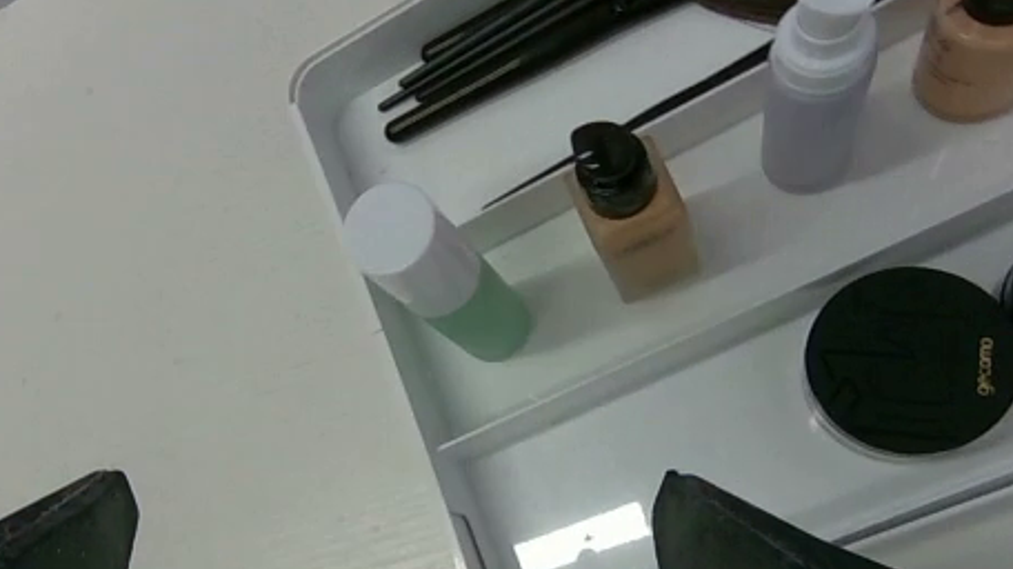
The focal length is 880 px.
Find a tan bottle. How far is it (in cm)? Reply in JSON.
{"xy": [629, 203], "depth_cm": 27.3}
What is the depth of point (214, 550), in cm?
39.6
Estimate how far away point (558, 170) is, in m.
0.36
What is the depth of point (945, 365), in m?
0.27
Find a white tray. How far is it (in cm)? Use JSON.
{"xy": [556, 443], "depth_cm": 34.4}
